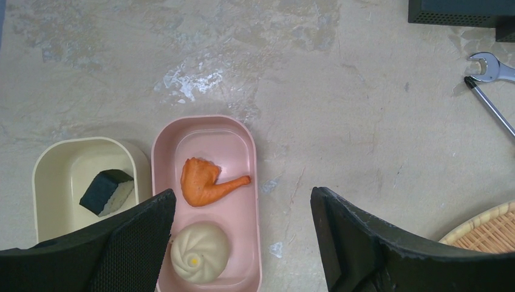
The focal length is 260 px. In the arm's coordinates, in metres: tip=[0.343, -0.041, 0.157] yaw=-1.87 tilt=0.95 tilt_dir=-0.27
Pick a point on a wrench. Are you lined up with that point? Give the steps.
Wrench: pixel (498, 71)
Where the gripper would land if it went straight down: (255, 185)
Offset right in the image: about 0.269 m
Offset up in the image: about 0.126 m
Image right, in the arm's axes = (cos(yaw), sin(yaw)) = (cos(-1.87), sin(-1.87)) = (-0.295, -0.956)
Image up, in the arm's axes = (-sin(yaw), cos(yaw)) = (0.956, -0.295)
Move = offset right * image right + offset up * image up = 0.269 * (-0.295, -0.956) + 0.126 * (0.956, -0.295) = (0.041, -0.294) m
Target = tip + move = (0.343, -0.041) + (0.041, -0.294) = (0.384, -0.335) m
Length of the move = sqrt(0.041^2 + (-0.294)^2) = 0.297 m
Lined up (within 0.02 m)? 0.297 >= 0.02, so no
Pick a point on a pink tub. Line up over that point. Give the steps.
Pink tub: pixel (211, 138)
Where the gripper would land if it went straight down: (255, 185)
Offset right in the image: about -0.051 m
Offset up in the image: about 0.049 m
Image right, in the arm's axes = (cos(yaw), sin(yaw)) = (cos(-1.87), sin(-1.87)) = (-0.295, -0.956)
Image up, in the arm's axes = (-sin(yaw), cos(yaw)) = (0.956, -0.295)
Move = offset right * image right + offset up * image up = -0.051 * (-0.295, -0.956) + 0.049 * (0.956, -0.295) = (0.062, 0.034) m
Target = tip + move = (0.343, -0.041) + (0.062, 0.034) = (0.405, -0.007) m
Length of the move = sqrt(0.062^2 + 0.034^2) = 0.071 m
Lined up already (within 0.02 m)? 0.071 >= 0.02, so no
